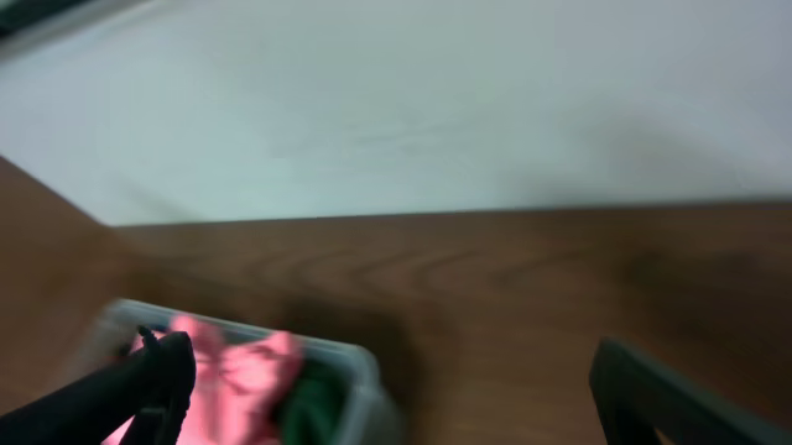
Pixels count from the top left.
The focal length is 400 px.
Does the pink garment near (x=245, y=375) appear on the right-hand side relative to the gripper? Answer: no
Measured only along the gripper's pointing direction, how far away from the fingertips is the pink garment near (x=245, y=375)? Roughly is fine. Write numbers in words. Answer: seventeen centimetres
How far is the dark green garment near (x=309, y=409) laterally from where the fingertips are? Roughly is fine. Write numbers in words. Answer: seven centimetres left
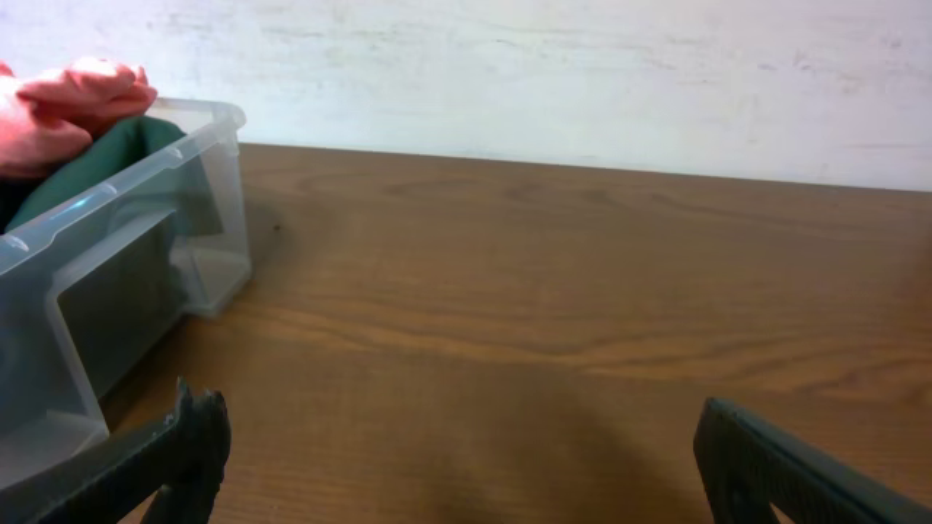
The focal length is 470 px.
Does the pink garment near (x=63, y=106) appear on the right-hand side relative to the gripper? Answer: no
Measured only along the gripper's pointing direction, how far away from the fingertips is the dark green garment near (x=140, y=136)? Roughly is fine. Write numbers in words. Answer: twenty-four centimetres
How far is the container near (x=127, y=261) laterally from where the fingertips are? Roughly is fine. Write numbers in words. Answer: twenty centimetres left
